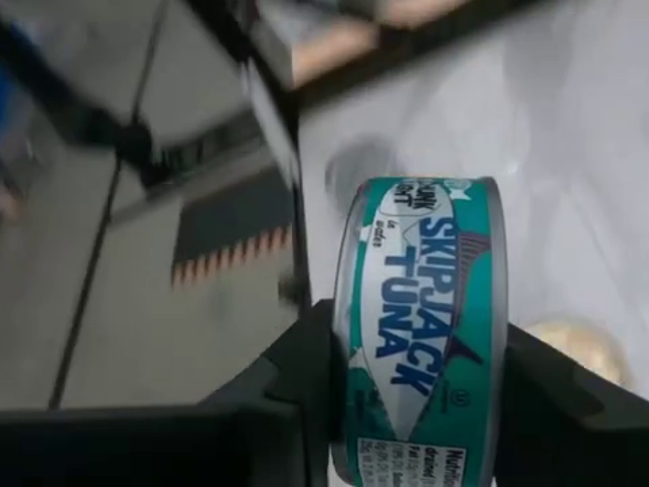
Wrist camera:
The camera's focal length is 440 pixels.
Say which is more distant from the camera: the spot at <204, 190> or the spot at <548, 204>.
the spot at <204, 190>
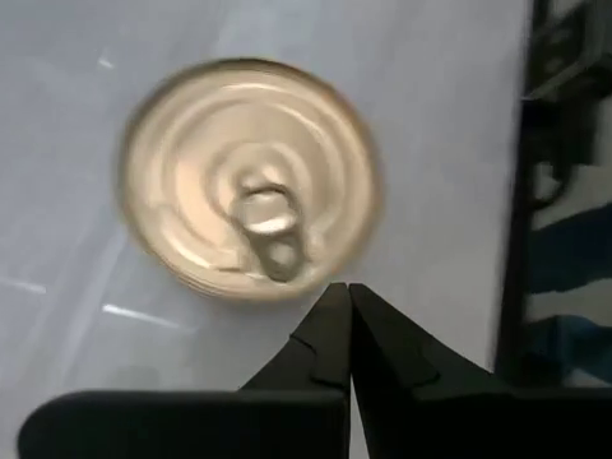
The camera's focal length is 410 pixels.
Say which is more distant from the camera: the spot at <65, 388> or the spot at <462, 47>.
the spot at <462, 47>
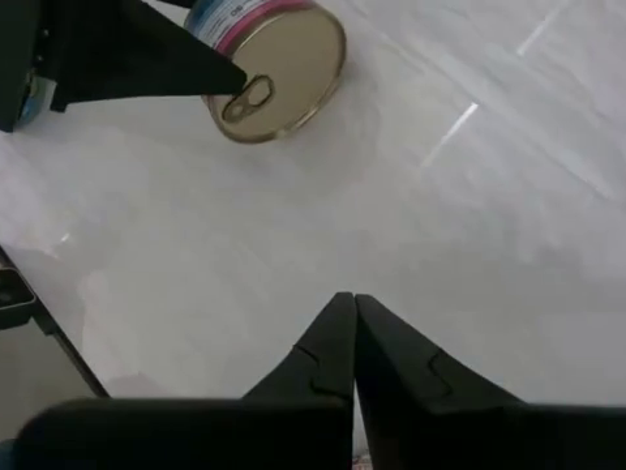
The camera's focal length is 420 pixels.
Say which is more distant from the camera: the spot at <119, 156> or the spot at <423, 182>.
the spot at <119, 156>
